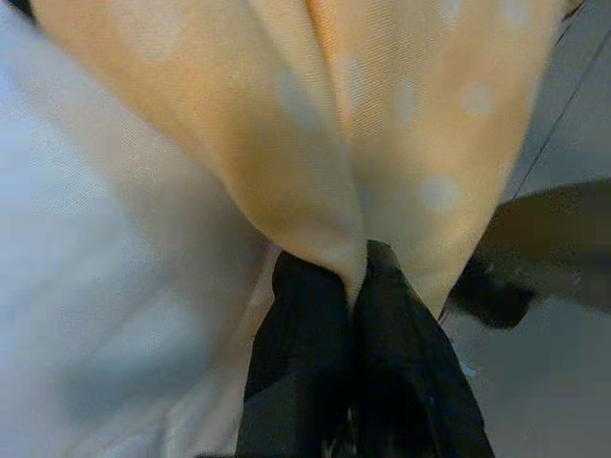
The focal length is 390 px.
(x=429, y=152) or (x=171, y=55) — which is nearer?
(x=171, y=55)

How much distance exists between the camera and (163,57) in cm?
6.2

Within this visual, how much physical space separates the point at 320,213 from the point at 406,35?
0.047 metres

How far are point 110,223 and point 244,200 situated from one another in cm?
2.8

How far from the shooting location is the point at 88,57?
0.066 metres

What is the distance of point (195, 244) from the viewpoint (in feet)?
0.266

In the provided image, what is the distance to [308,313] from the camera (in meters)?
0.063

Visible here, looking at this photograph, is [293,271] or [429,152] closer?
[293,271]

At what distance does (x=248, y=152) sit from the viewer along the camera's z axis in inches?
2.64

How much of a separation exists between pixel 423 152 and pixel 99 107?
72 millimetres

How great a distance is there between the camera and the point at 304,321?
6.2 cm

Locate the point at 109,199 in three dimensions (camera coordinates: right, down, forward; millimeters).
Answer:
(-39, -6, 76)

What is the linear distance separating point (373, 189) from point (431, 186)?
0.060 ft

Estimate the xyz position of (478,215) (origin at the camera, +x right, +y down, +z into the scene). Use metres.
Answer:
(0.046, -0.004, 0.105)

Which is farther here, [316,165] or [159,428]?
[159,428]

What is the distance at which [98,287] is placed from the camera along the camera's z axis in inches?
3.04

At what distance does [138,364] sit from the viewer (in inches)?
3.29

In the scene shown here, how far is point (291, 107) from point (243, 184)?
1.6cm

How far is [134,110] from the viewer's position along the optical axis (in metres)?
0.070

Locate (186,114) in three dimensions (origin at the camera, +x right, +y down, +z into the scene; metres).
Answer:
(-0.021, -0.019, 0.065)
